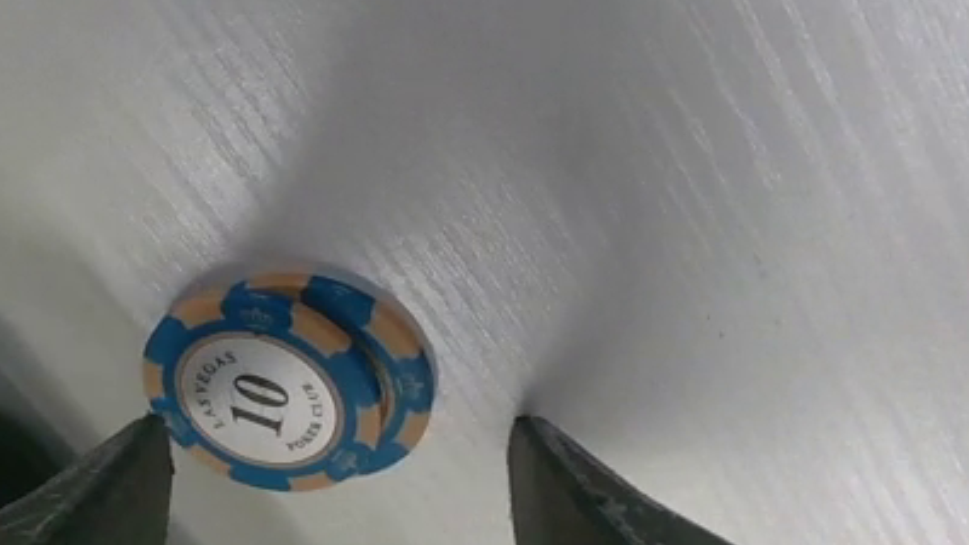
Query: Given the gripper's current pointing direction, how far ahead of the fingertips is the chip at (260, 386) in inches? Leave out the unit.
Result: 0.2
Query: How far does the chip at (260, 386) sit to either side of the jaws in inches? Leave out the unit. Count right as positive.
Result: -0.5
